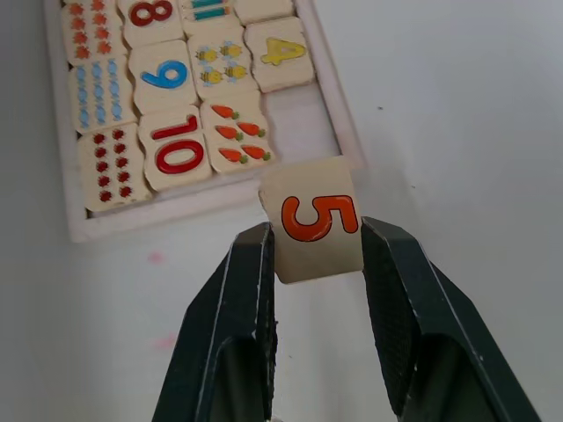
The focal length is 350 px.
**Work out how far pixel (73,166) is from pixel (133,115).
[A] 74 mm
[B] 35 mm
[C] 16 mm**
B

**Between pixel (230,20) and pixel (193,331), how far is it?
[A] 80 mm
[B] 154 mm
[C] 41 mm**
B

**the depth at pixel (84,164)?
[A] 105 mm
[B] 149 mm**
B

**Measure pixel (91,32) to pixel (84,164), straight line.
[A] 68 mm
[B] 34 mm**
A

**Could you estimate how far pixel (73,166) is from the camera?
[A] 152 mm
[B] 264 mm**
A

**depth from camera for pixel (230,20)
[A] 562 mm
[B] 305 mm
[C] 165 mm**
C

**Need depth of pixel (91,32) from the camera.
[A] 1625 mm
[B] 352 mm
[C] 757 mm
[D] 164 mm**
D

